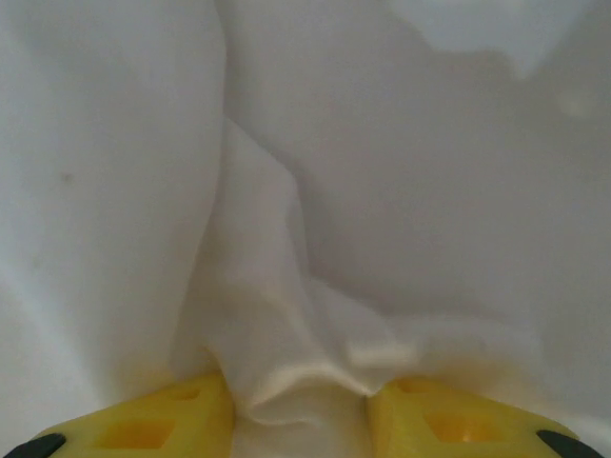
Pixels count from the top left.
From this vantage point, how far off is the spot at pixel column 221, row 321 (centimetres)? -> 9.1 cm
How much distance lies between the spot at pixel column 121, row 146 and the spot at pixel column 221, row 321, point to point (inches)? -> 1.8 in
